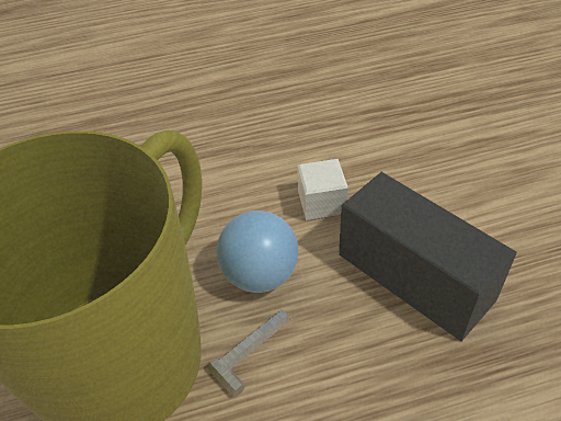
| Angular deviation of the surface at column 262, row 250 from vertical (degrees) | 52 |
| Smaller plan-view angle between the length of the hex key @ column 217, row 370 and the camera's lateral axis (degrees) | 42 |
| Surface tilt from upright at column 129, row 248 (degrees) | 3 |
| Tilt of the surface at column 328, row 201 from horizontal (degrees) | 90 |
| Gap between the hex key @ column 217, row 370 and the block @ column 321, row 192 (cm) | 6 |
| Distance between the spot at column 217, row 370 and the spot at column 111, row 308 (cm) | 10 |
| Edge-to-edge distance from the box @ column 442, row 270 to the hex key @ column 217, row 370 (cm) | 5 |
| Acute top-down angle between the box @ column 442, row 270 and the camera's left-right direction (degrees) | 44 |
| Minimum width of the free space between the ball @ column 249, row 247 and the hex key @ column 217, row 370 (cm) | 1 |
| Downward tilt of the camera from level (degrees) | 48 |
